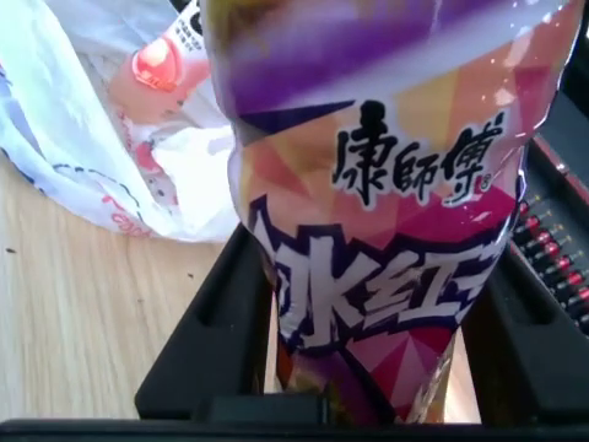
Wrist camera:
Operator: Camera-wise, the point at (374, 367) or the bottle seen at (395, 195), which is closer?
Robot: The bottle seen at (395, 195)
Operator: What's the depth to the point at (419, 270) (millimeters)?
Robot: 69 mm
